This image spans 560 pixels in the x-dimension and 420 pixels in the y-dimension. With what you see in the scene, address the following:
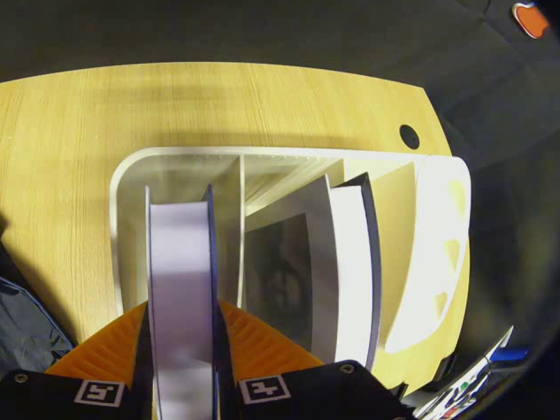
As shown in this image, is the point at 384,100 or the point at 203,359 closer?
the point at 203,359

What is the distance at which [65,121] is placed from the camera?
290 millimetres

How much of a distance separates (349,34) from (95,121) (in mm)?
392

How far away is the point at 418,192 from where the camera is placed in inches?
9.70

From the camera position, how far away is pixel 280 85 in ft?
1.38

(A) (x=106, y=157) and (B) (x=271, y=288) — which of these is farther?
(A) (x=106, y=157)

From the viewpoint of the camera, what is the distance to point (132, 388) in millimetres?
67

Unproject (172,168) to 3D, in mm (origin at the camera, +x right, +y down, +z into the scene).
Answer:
(-74, -33, 186)

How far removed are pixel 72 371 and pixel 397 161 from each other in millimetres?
269

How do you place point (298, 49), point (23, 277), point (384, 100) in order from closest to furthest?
1. point (23, 277)
2. point (298, 49)
3. point (384, 100)

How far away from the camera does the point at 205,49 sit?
1.123 feet

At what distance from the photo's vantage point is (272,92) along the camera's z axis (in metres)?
0.41

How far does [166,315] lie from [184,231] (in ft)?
0.16

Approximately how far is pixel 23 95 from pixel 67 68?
8.8 centimetres

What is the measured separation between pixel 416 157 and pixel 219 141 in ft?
0.82

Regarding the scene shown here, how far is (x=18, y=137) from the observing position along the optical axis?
10.21 inches

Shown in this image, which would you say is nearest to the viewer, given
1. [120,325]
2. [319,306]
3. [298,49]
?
[120,325]

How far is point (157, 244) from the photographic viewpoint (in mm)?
130

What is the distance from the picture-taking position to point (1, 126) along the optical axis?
0.814ft

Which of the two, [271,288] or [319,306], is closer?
[319,306]

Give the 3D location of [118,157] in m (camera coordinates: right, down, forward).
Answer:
(-0.200, -0.075, 0.314)

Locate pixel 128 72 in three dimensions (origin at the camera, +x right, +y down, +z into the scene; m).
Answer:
(-0.208, -0.235, 0.334)

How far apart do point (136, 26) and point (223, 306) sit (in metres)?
0.35
